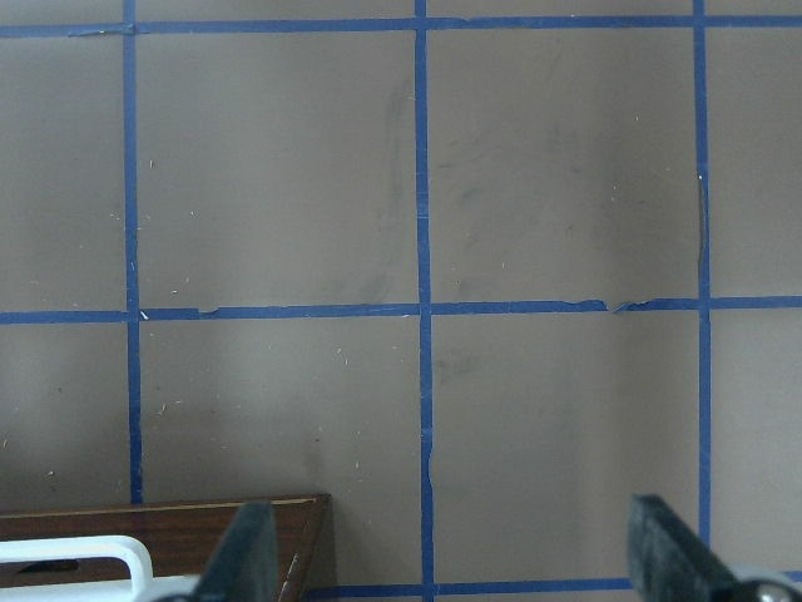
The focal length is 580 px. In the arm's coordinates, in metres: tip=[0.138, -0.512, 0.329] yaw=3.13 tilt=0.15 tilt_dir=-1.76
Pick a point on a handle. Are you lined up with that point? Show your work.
Handle: at (127, 548)
Where the gripper would land: (411, 390)
Error right in the picture ≈ -0.182 m
Error up in the picture ≈ -0.080 m
Picture right, in the arm's axes = (cos(yaw), sin(yaw)) = (cos(3.13), sin(3.13)) = (-1.000, 0.012)
Picture up, in the arm's axes = (-sin(yaw), cos(yaw)) = (-0.012, -1.000)
Move = error right × picture right + error up × picture up = -0.182 × (-1.000, 0.012) + (-0.080) × (-0.012, -1.000) = (0.183, 0.078) m
Target = tip + move = (0.138, -0.512) + (0.183, 0.078) = (0.321, -0.434) m
Distance to move = √(0.183² + 0.078²) = 0.199 m
Lined up (within 0.02 m)? 0.199 ≥ 0.02, so no
